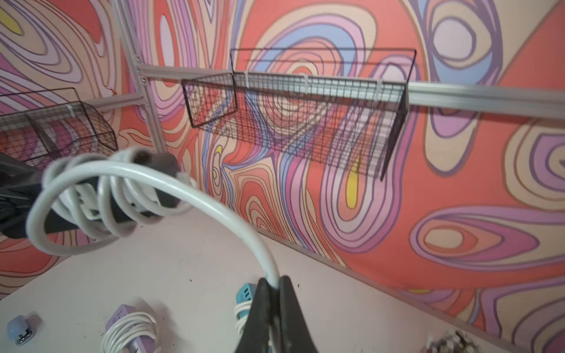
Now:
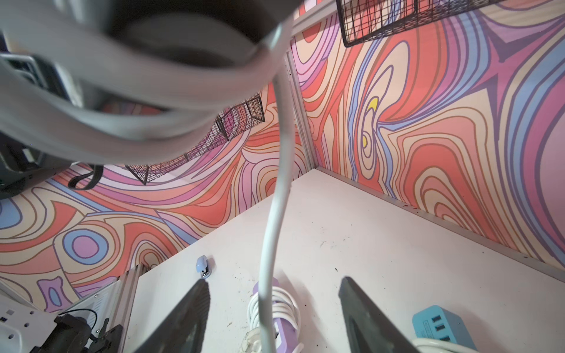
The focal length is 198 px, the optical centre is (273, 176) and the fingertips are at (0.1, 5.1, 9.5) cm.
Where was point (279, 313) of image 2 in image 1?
[139, 332]
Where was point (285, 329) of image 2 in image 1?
[144, 343]
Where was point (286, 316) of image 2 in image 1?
[145, 332]
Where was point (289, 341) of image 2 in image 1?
[148, 349]
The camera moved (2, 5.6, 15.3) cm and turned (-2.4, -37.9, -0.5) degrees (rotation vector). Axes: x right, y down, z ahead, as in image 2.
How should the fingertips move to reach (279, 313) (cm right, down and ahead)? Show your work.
In image 1: (139, 332)
Lens distortion: small, but non-square pixels can throw off triangulation
Depth ≈ 31.2 cm
Right of the camera ≈ 1.1 cm
Down from the camera ≈ 20.2 cm
Offset = (right, down, depth) − fingertips = (1.1, 20.2, 31.2) − (0.1, 5.1, 9.5) = (1.0, 15.1, 21.7) cm
Would closing now pinch that exact spot? no
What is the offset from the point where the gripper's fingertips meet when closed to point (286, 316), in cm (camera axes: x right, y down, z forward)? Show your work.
In image 1: (145, 332)
Lens distortion: small, but non-square pixels can throw off triangulation
Depth ≈ 31.1 cm
Right of the camera ≈ 2.1 cm
Down from the camera ≈ 20.6 cm
Offset = (right, down, depth) − fingertips = (2.1, 20.6, 31.1) − (0.1, 5.1, 9.5) = (2.0, 15.5, 21.6) cm
Would closing now pinch that exact spot? no
